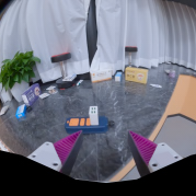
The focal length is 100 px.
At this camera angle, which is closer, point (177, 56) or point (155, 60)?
point (155, 60)

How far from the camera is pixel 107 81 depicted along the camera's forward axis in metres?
0.753

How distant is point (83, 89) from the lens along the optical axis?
26.65 inches

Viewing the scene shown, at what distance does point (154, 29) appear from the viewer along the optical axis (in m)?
0.773

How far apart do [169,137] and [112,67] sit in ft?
4.272

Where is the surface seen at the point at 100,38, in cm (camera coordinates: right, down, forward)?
(0.8, -47.6, 66.9)

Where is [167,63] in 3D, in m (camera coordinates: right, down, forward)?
(1.232, -0.615, 1.315)

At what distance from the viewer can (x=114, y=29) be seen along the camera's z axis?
0.612 meters

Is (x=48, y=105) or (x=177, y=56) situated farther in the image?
(x=177, y=56)

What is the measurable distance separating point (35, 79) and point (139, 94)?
37.78 inches

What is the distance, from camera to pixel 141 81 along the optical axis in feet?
2.180

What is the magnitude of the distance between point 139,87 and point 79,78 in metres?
0.509

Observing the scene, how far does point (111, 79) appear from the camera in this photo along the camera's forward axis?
31.06 inches

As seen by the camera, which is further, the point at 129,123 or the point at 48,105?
the point at 48,105

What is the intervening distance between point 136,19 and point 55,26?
773mm

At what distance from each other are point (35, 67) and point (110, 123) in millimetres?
791

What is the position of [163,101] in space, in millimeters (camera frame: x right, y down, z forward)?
(371, 21, 451)

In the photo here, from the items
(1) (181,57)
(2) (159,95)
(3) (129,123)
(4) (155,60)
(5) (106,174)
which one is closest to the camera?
(5) (106,174)

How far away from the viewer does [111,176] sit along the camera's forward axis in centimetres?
19.6

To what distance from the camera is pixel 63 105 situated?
0.524 m

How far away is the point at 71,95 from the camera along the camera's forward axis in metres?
0.614

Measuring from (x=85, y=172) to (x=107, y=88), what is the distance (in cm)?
53.8

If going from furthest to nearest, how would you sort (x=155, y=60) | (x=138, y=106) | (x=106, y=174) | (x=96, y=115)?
(x=155, y=60), (x=138, y=106), (x=96, y=115), (x=106, y=174)
